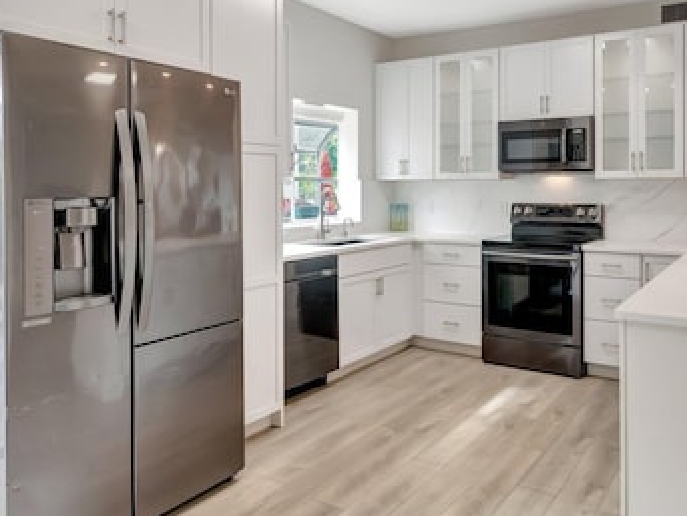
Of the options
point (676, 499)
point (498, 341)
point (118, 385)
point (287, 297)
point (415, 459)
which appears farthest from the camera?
point (498, 341)

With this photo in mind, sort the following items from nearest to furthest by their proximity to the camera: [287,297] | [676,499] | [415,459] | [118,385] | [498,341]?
[676,499]
[118,385]
[415,459]
[287,297]
[498,341]

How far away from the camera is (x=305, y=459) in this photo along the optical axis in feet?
9.48

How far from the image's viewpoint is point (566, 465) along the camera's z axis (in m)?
2.61

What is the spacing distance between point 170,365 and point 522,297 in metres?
2.42

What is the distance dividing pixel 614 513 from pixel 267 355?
5.80ft

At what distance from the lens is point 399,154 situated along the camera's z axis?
4.69 m

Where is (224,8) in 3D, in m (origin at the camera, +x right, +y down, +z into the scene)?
(-0.55, -1.18, 2.76)

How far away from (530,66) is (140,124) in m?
2.86

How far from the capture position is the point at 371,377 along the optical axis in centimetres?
400

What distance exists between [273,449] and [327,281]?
1.06 m

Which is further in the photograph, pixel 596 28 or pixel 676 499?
pixel 596 28

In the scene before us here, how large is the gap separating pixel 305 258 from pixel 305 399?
0.85 meters

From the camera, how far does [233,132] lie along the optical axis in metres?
2.56

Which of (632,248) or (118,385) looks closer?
(118,385)

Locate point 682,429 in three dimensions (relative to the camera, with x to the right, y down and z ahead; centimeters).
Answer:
(105, 54, 170)

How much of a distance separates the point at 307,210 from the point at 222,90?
202cm

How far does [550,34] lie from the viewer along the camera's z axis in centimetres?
411

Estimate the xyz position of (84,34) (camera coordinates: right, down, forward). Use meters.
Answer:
(-0.93, -0.83, 2.26)

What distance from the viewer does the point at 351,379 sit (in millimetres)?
3992

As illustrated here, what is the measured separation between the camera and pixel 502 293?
4.04 metres

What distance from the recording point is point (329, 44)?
14.1 ft

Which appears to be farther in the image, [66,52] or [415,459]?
[415,459]
